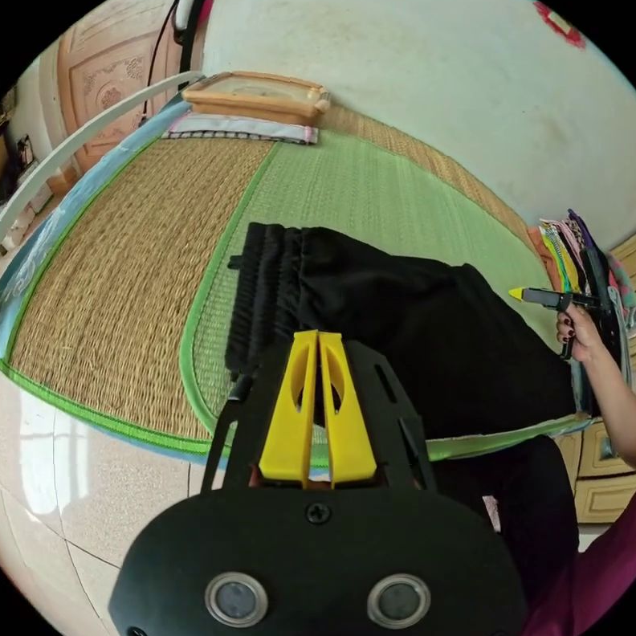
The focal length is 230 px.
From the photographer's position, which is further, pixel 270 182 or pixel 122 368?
pixel 270 182

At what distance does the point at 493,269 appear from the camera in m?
0.748

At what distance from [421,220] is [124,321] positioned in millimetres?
868

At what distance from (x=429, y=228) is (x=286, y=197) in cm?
47.6

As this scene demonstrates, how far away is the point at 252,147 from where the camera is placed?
0.633 meters

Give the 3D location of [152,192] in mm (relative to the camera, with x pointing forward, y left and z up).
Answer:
(463, 438, 349)

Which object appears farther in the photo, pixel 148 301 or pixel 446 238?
pixel 446 238

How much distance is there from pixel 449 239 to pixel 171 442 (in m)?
0.948

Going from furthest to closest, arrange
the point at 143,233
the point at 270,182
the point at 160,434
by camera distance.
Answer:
the point at 270,182 > the point at 143,233 > the point at 160,434

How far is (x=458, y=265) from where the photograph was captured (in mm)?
664

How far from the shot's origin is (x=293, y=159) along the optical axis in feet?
2.132

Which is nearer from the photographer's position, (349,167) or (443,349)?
(443,349)

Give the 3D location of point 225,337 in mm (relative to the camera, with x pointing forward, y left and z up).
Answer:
(375, 162, -32)

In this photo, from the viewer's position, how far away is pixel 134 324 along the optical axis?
336 millimetres

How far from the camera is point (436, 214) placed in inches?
29.56

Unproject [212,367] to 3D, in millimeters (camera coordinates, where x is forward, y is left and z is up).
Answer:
(348, 176, -79)

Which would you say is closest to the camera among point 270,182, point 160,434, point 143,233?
point 160,434

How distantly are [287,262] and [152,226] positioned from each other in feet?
1.137

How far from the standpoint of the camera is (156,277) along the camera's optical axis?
38.4 centimetres

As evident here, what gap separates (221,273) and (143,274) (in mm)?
167

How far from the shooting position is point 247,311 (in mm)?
377

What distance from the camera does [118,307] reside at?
33.8 centimetres

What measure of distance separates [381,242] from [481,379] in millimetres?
443
